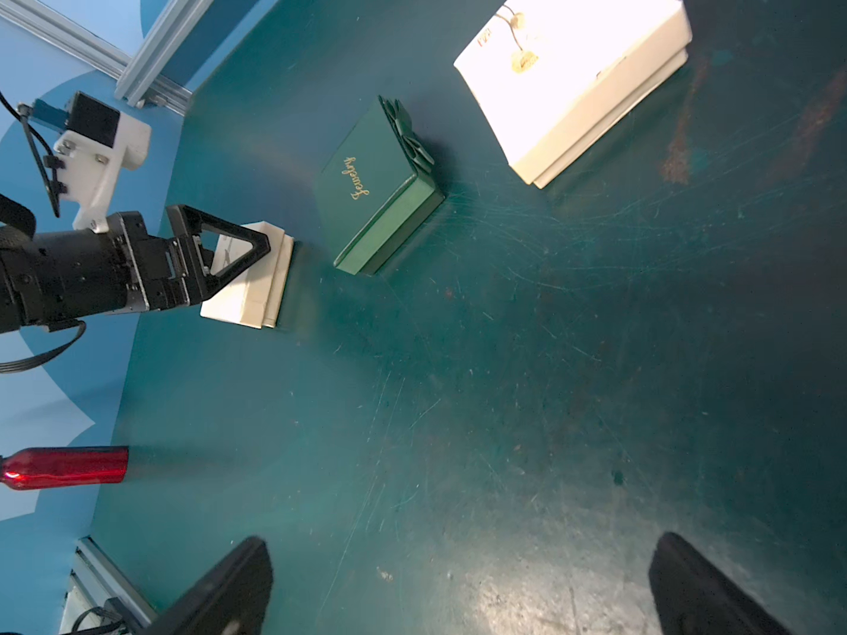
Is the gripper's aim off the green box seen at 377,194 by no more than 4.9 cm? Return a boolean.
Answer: false
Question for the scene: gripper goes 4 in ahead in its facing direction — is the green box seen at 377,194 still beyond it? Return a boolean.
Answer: true
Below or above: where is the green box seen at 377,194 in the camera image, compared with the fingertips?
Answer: above
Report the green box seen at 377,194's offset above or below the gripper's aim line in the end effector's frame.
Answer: 5.3 cm up
